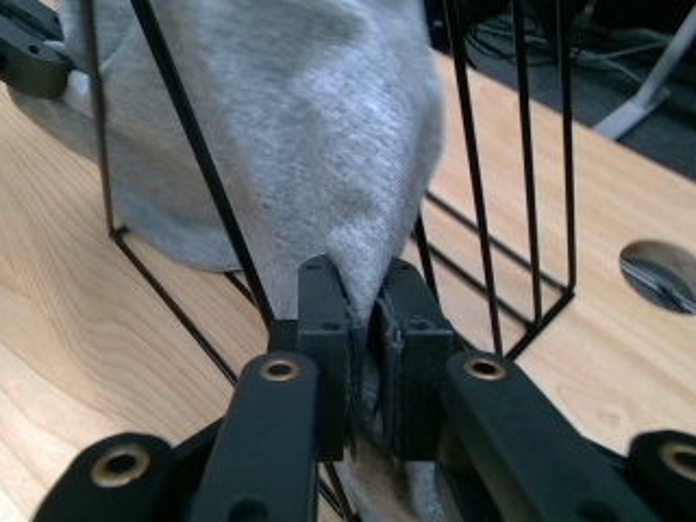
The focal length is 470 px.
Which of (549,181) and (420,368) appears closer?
(420,368)

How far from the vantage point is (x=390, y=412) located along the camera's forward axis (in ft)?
0.282

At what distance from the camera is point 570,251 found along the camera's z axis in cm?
24.7

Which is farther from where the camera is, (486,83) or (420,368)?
(486,83)

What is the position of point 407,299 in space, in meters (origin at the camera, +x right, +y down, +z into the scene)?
(0.011, 0.007, 0.089)

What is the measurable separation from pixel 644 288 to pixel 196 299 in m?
0.243

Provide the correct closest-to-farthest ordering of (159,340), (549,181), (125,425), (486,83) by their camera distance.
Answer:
(125,425) → (159,340) → (549,181) → (486,83)

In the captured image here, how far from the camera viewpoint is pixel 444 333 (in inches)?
3.07

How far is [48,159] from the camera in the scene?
11.31 inches

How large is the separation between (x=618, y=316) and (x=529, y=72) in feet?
5.136

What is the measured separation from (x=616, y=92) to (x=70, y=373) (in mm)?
1769

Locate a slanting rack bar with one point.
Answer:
(196, 142)

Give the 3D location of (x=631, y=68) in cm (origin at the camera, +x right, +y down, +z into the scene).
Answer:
(93.4, -63.6, 162.0)

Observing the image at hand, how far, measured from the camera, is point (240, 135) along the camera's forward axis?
0.117m

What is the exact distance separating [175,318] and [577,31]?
77.56 inches

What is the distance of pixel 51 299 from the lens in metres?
0.229

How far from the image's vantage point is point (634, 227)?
29.0 cm

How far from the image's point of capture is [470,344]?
0.234 metres
